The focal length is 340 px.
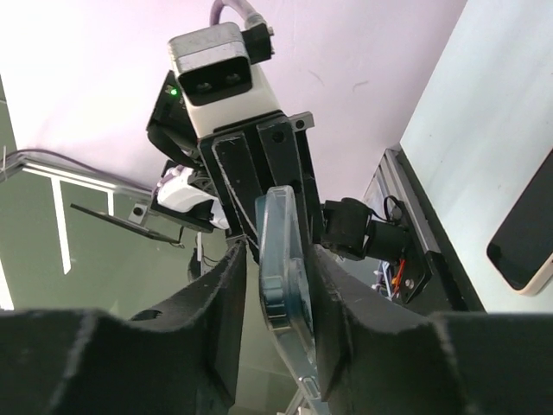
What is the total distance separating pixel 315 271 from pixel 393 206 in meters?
0.58

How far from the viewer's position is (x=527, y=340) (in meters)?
0.03

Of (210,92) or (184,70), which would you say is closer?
(184,70)

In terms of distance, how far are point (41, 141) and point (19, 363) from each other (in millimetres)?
1052

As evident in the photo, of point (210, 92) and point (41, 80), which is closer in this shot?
point (210, 92)

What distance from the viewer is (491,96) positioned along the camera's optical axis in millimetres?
438

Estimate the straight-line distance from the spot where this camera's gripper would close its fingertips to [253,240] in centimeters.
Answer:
10.1

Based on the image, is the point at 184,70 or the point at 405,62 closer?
the point at 184,70

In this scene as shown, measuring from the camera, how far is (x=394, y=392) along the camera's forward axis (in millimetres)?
32

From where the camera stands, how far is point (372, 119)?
761 millimetres

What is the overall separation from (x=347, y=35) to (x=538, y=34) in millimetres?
364

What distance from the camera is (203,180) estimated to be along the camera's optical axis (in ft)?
1.26

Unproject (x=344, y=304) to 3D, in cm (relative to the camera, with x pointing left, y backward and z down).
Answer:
(-1.5, -7.9, 2.2)

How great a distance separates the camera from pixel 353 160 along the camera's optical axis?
82.3cm

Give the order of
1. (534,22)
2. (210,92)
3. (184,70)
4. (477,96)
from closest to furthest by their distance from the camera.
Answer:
(184,70), (210,92), (534,22), (477,96)

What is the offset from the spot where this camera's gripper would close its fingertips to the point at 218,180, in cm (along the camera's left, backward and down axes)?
(4.1, -8.3, -3.7)

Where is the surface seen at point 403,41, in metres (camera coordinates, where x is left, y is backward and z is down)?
(-0.244, -0.665, -0.335)

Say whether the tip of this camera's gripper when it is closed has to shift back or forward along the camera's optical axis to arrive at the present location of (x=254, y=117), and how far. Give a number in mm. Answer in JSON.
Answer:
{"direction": "forward", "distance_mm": 69}

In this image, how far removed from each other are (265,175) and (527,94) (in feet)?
1.11

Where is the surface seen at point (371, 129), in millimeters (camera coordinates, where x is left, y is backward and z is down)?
(-208, -774, -184)

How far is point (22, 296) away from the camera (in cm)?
150.3

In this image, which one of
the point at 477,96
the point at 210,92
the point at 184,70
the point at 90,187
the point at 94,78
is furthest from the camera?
the point at 90,187

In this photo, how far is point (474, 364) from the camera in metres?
0.03

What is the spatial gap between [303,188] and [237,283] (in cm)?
15.2

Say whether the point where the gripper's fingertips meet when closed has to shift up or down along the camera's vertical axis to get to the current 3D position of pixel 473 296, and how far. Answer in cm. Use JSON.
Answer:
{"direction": "down", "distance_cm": 8.2}

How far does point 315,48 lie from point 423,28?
21.1 cm

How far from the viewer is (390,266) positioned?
23.22 inches
